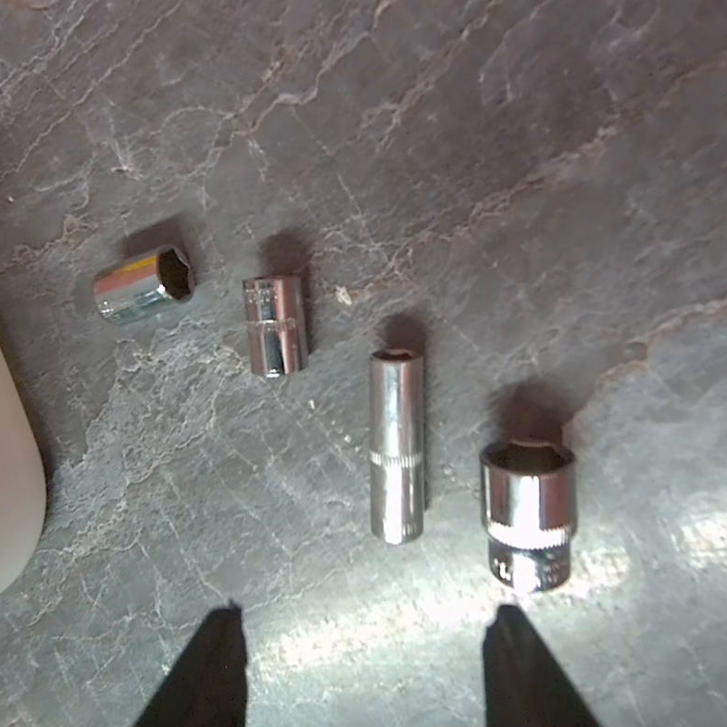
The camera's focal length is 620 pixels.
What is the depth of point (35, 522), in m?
0.212
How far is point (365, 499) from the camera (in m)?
0.187
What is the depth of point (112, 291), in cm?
18.5
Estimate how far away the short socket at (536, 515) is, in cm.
14.7
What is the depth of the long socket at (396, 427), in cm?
16.0
